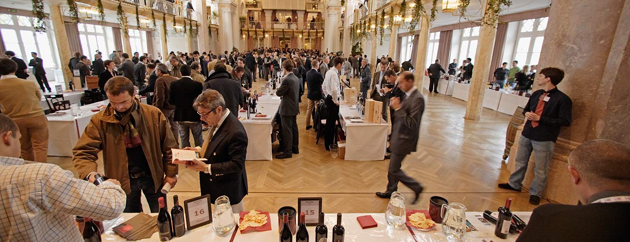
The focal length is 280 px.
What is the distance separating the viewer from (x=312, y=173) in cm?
412

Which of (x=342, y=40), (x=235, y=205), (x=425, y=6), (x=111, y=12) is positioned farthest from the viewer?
(x=342, y=40)

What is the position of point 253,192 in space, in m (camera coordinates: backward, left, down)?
(-3.48, 0.77, 0.89)

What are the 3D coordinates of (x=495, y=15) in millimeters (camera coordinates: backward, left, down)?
(-5219, -3365, -1965)

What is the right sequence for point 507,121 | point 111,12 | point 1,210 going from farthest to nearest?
point 111,12
point 507,121
point 1,210

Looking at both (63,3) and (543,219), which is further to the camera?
(63,3)

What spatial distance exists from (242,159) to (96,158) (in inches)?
38.1

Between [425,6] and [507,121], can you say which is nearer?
[507,121]

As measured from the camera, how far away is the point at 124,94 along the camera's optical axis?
1.80m

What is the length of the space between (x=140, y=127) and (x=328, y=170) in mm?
2752

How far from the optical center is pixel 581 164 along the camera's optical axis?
109cm

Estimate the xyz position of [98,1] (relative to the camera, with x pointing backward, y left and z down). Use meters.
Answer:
(-8.48, 6.56, -3.62)

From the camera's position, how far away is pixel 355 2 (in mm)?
19484

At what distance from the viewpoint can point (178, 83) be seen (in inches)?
153

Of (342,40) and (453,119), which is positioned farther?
(342,40)

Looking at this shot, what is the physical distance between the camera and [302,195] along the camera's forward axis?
11.3ft

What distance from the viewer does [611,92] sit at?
2.64 metres

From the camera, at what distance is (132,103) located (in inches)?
75.1

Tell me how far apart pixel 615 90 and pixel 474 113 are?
15.3 ft

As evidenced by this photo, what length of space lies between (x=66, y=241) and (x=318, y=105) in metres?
4.45

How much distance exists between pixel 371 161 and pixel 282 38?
94.2ft

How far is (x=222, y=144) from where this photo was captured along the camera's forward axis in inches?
77.0

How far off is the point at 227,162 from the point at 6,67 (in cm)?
319
